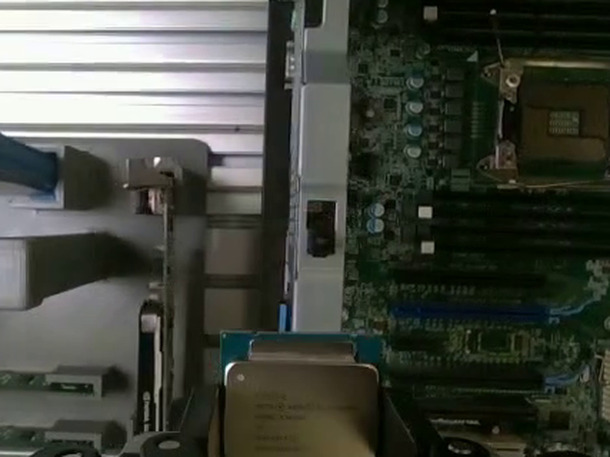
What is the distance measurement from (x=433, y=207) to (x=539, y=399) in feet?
0.446

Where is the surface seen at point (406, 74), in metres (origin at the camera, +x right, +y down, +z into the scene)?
(0.061, -0.094, 0.353)

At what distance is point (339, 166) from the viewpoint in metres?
0.197

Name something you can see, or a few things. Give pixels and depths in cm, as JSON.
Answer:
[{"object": "cpu", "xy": [302, 426], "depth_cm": 13.4}]

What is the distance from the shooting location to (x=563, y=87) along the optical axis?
358 millimetres

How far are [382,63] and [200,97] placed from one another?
116 mm

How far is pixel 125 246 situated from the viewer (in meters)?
0.352

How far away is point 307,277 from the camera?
19.7cm

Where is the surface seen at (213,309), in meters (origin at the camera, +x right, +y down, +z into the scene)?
(-0.060, 0.053, 0.363)

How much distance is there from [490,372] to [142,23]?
313 millimetres

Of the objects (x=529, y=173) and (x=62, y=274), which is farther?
(x=529, y=173)

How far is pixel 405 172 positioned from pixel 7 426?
0.304 meters

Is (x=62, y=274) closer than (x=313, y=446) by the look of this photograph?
No

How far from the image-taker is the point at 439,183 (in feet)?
1.165

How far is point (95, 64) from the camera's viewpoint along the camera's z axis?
0.358 meters

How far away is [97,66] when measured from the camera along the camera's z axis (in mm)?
359

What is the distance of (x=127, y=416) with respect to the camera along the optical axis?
1.152 ft

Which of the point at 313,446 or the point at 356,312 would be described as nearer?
the point at 313,446
